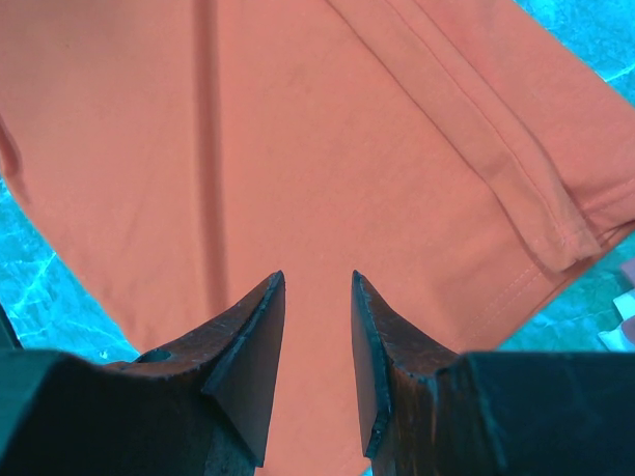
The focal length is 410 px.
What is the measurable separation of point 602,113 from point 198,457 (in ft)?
0.793

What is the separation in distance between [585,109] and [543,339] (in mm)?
127

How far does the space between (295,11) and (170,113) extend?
4.34 inches

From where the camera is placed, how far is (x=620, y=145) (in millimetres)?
198

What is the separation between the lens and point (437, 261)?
23.7cm

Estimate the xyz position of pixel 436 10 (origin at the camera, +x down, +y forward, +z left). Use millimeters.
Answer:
(-132, 232, -69)

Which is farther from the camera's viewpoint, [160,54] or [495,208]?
[160,54]

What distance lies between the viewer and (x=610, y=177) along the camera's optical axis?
0.641 feet

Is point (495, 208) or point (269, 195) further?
point (269, 195)

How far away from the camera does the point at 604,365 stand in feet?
0.107

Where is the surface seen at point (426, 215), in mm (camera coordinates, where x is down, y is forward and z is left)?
(-13, 238, -64)

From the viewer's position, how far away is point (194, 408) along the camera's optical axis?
60 millimetres

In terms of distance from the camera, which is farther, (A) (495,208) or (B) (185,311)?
(B) (185,311)

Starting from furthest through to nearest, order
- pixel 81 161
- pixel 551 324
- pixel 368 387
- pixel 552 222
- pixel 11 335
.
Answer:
pixel 11 335 > pixel 81 161 > pixel 551 324 > pixel 552 222 > pixel 368 387

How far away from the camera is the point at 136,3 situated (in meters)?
0.294

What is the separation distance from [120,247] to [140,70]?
131 mm

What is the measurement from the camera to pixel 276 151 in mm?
266

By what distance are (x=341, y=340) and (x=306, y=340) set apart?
24 millimetres

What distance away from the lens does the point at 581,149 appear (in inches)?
8.20

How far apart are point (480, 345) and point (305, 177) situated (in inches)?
5.74

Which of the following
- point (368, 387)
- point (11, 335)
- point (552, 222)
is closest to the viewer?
point (368, 387)

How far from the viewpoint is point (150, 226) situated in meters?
0.299

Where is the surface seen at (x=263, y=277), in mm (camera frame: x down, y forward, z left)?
(26, 273, 36)
